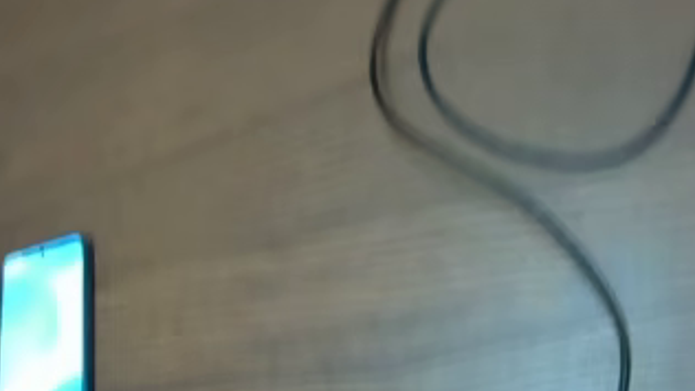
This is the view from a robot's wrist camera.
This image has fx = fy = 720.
From where the picture was taken, the spot at pixel [262, 179] is about 48.1 cm away.
Looking through the camera, the spot at pixel [445, 58] is about 46.5 cm away.
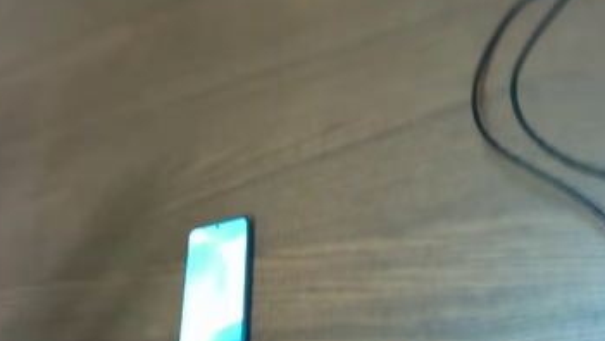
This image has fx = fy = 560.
From where the picture was taken, the spot at pixel [545, 271] is about 38.1 cm away.
Looking through the camera, the spot at pixel [521, 255] is about 39.5 cm away.
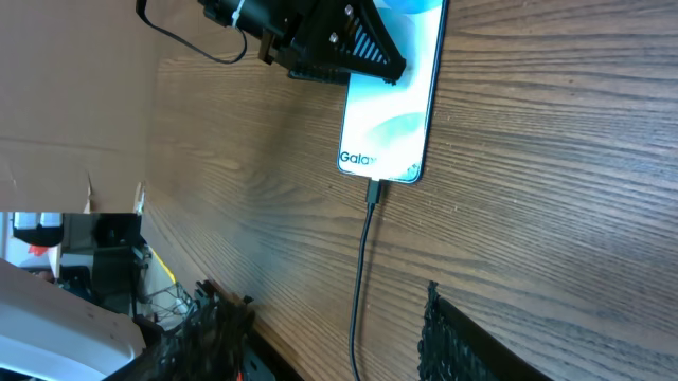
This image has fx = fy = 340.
From where the picture was taken, the spot at pixel [657, 216] is about 17.9 cm away.
Looking through the camera, the spot at pixel [352, 170] is about 32.6 cm away.
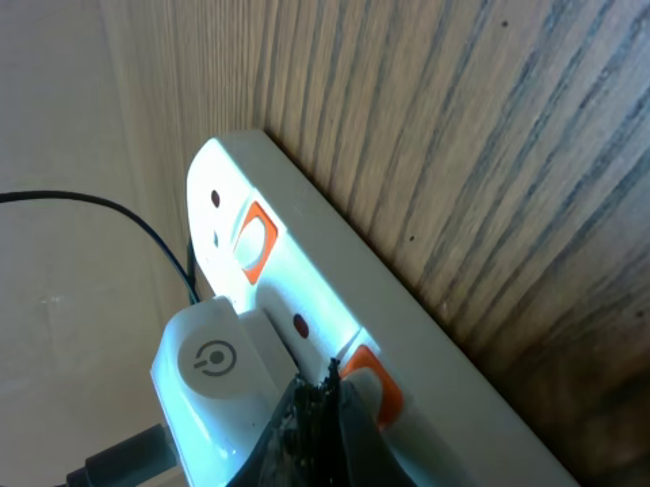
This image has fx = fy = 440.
From where the picture was taken, the spot at pixel [161, 395] is about 10.9 cm away.
Looking through the camera, the spot at pixel [57, 260] is about 47.8 cm away.
